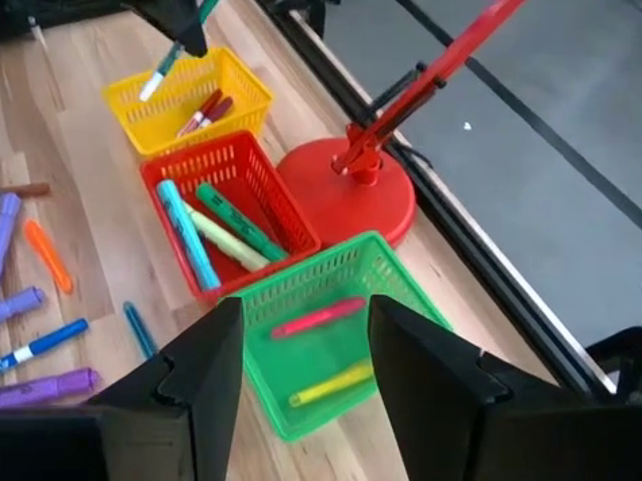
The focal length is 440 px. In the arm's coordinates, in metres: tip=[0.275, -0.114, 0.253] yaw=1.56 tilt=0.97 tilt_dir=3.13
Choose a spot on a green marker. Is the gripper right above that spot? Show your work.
Green marker: pixel (208, 195)
Spot straight below the gripper: (283, 462)
Offset right in the image: about -0.072 m
Offset up in the image: about 0.234 m
Image right, in the arm's axes = (cos(yaw), sin(yaw)) = (cos(1.56), sin(1.56)) = (0.011, 1.000)
Image up, in the arm's axes = (-sin(yaw), cos(yaw)) = (-1.000, 0.011)
Move = offset right * image right + offset up * image up = -0.072 * (0.011, 1.000) + 0.234 * (-1.000, 0.011) = (-0.235, -0.069) m
New position = tip + move = (0.275, -0.114) + (-0.235, -0.069) = (0.040, -0.183) m
Length of the move = sqrt((-0.235)^2 + (-0.069)^2) = 0.245 m
Lined up (within 0.02 m)? 0.245 >= 0.02, so no
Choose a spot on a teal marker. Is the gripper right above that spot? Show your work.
Teal marker: pixel (177, 49)
Spot straight below the gripper: (283, 462)
Offset right in the image: about -0.099 m
Offset up in the image: about 0.329 m
Image right, in the arm's axes = (cos(yaw), sin(yaw)) = (cos(1.56), sin(1.56)) = (0.011, 1.000)
Image up, in the arm's axes = (-sin(yaw), cos(yaw)) = (-1.000, 0.011)
Move = offset right * image right + offset up * image up = -0.099 * (0.011, 1.000) + 0.329 * (-1.000, 0.011) = (-0.330, -0.095) m
New position = tip + move = (0.275, -0.114) + (-0.330, -0.095) = (-0.055, -0.209) m
Length of the move = sqrt((-0.330)^2 + (-0.095)^2) = 0.343 m
Lined up (within 0.02 m)? 0.343 >= 0.02, so no
